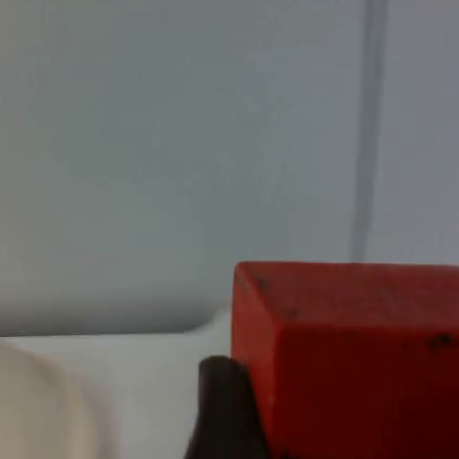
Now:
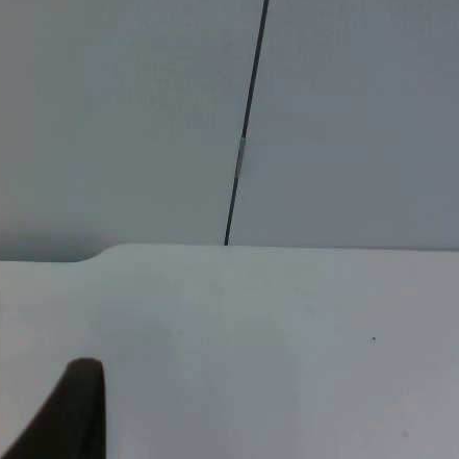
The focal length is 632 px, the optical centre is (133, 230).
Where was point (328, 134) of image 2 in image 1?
out of view
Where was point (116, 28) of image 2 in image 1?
[245, 101]
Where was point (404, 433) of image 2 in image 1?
out of view
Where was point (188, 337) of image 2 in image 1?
hidden
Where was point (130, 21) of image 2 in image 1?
[262, 92]
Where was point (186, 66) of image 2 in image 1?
[327, 132]
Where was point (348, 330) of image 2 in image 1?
out of view
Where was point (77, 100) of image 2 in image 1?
[202, 174]
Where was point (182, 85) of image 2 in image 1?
[322, 152]
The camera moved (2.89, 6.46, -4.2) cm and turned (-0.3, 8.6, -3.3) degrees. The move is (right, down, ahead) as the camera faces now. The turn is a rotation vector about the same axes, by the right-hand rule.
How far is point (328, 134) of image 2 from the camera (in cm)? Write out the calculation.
Match in image 1: out of view, so can't triangulate
Depth by eye ≈ 54.5 cm
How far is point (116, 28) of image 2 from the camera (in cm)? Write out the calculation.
Match in image 1: (245, 101)
Lens distortion: small
Without the rotation = (245, 101) rotated by (0.3, -8.6, 3.3) degrees = (156, 103)
Disparity in y = 103 − 28 = 75 px
Pixels from centre = 103 − 230 = -127 px
Depth = (focal length × move down − pixels from centre × move ahead) ÷ disparity = (632 × 6.46 − (-127) × (-4.2)) ÷ 75 = (4082.72 − 533.4) ÷ 75 = 3549.32 ÷ 75 = 47.3 cm
